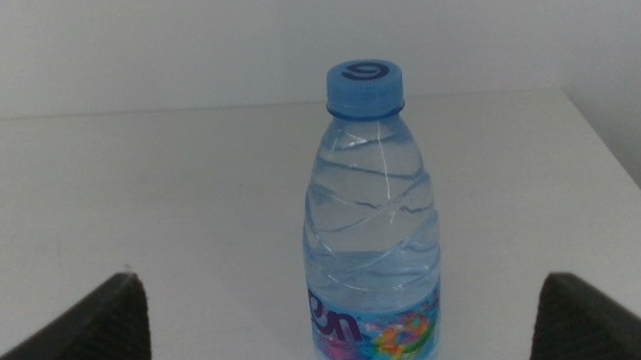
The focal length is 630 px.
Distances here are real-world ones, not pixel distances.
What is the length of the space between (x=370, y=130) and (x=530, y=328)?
0.587 feet

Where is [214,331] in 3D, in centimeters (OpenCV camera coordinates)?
(-6.1, 8.7, 37.1)

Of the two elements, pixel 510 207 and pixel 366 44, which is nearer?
pixel 510 207

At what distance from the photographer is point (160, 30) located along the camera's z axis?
0.613 m

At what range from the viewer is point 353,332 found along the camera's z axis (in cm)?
29.2

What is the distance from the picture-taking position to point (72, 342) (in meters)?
0.090

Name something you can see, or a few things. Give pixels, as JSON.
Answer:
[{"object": "upright water bottle", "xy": [371, 236]}]

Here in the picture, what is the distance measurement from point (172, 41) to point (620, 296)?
44.9 cm

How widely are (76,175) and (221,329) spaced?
242mm

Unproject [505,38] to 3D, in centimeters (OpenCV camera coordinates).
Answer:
(17.8, -13.6, 61.2)

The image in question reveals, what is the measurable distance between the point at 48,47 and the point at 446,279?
45.7 cm

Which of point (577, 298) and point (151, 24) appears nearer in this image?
point (577, 298)

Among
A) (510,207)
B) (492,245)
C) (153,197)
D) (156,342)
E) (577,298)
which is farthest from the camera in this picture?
(153,197)

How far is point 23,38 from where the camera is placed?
621 millimetres

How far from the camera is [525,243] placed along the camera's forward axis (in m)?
0.431

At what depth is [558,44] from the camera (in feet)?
2.013

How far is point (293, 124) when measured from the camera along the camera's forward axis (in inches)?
23.90

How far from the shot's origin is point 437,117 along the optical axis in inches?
23.51
